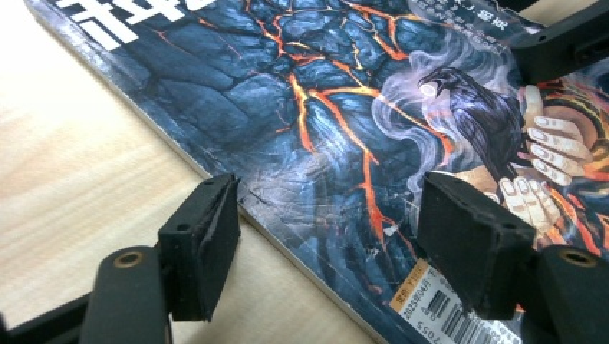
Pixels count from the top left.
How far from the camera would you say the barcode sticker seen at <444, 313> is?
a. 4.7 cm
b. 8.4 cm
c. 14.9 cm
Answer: b
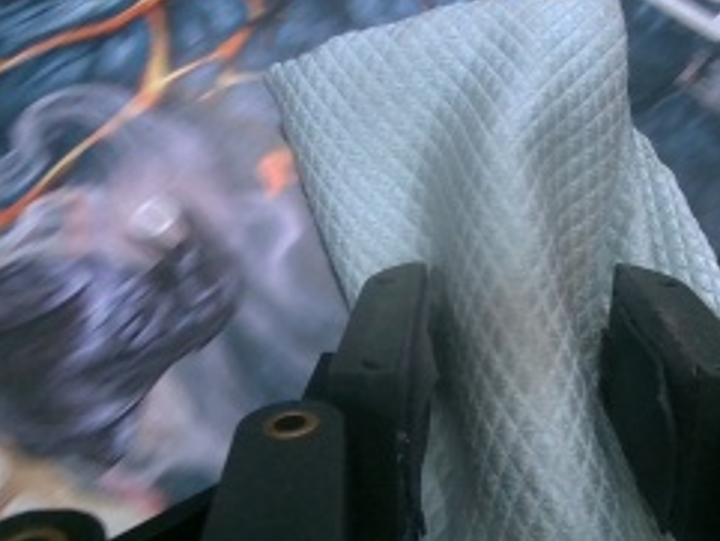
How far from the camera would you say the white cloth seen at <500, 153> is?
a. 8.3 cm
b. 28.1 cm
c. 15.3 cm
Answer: a
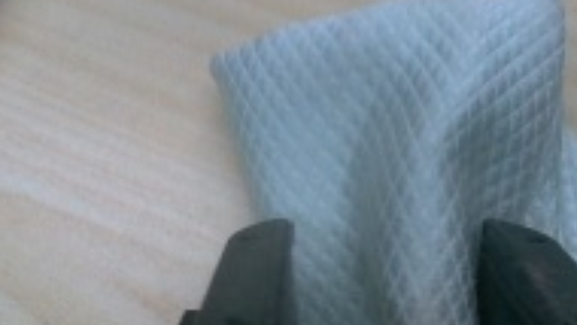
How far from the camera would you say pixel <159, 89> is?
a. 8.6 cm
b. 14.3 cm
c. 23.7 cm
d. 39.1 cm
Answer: b
